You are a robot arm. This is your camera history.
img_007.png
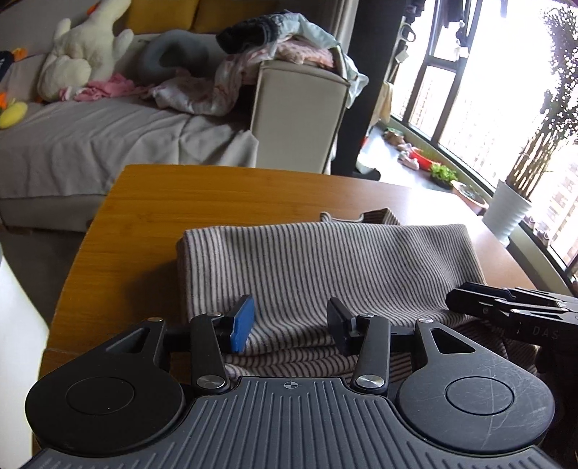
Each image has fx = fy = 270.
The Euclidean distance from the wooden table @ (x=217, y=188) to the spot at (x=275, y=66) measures 465 millimeters.
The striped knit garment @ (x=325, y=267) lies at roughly 173 millimeters from the camera.
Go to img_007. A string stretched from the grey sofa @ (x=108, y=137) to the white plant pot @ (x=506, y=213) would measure 2068 millimeters.
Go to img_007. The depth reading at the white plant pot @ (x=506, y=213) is 1346 millimeters.
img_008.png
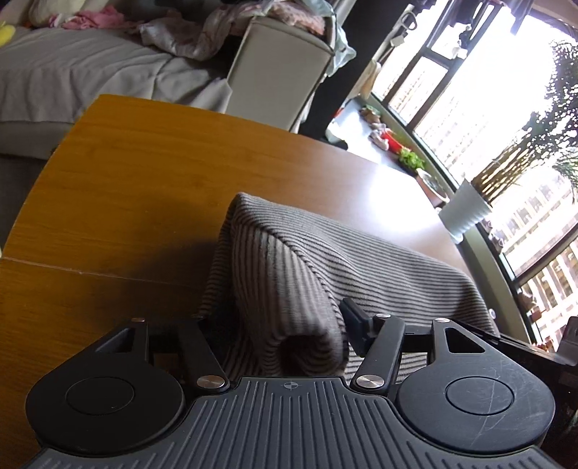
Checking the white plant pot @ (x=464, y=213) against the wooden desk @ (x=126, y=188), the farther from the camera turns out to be the white plant pot.
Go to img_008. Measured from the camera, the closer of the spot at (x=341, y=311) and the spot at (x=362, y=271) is the spot at (x=341, y=311).
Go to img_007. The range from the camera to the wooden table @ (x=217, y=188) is 305 millimeters.
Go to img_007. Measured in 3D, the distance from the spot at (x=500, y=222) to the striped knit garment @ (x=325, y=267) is 1852 millimeters.
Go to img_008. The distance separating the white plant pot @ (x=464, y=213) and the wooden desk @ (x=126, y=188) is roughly 1908 millimeters.
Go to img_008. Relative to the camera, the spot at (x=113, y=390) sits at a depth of 49 millimeters.
